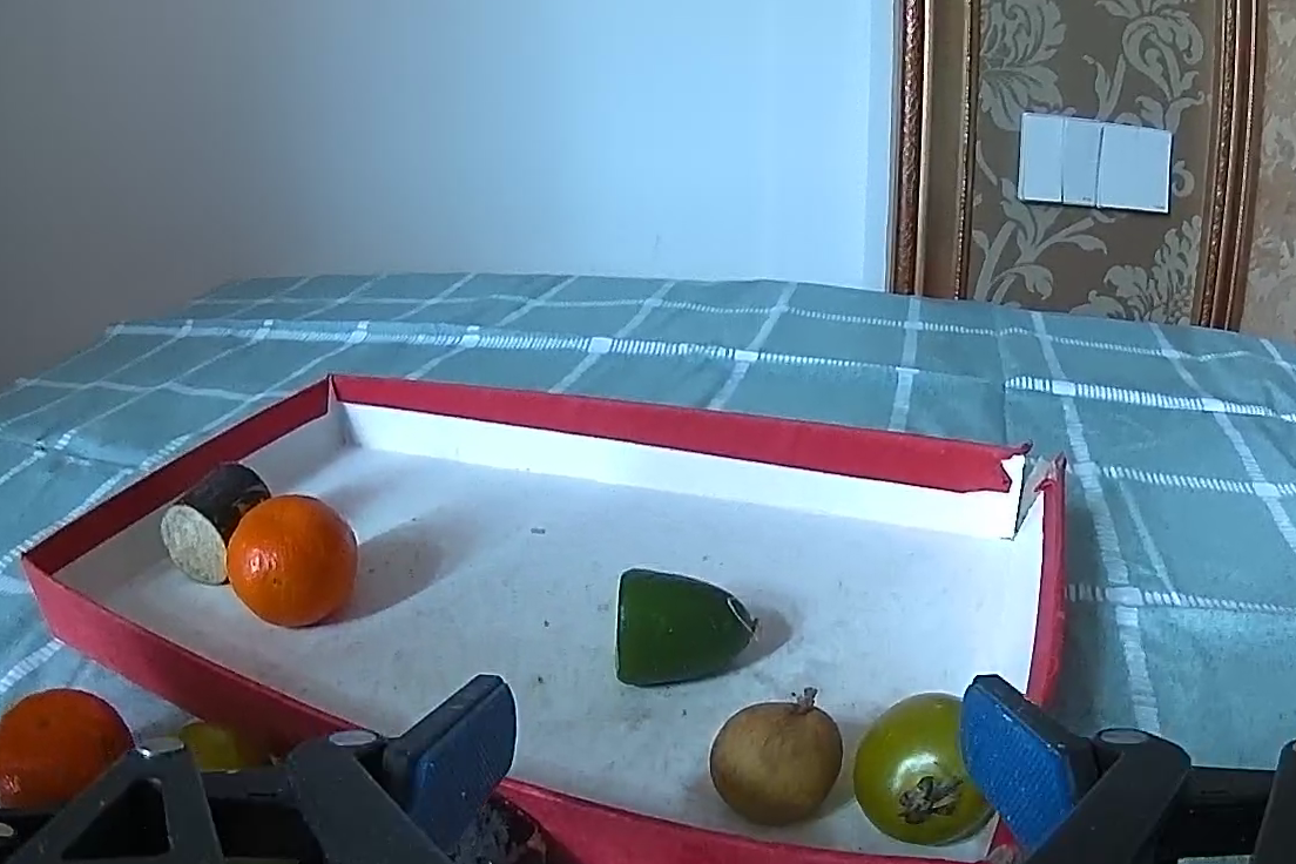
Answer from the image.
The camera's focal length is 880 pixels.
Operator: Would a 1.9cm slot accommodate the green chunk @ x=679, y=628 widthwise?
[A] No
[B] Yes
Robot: [A]
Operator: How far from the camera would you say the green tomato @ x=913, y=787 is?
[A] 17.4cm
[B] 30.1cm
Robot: [A]
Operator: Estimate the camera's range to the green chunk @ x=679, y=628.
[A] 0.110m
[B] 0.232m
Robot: [B]
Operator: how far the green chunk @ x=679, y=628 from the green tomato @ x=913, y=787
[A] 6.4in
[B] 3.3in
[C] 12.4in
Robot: [B]
